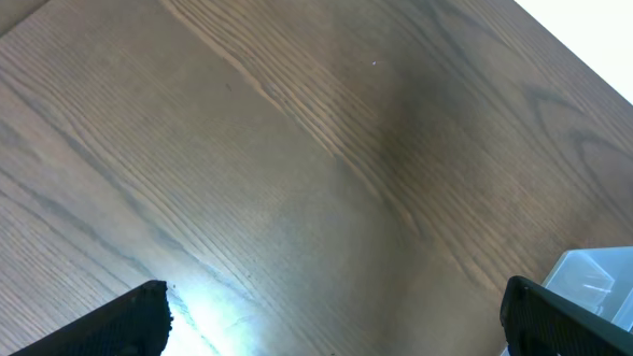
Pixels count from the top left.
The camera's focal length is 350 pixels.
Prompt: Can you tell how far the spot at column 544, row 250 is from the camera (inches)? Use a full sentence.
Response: Relative to the camera, the spot at column 544, row 250 sits at a depth of 17.1 in.

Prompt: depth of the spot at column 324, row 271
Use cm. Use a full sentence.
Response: The camera sees the spot at column 324, row 271 at a depth of 40.3 cm.

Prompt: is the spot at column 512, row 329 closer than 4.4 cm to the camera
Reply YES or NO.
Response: NO

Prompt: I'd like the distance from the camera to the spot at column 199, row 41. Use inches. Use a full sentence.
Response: The range from the camera to the spot at column 199, row 41 is 16.9 in.

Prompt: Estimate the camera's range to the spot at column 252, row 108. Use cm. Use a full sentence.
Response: The camera is separated from the spot at column 252, row 108 by 42.3 cm.

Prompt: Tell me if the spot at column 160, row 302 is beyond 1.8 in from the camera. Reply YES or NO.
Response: YES

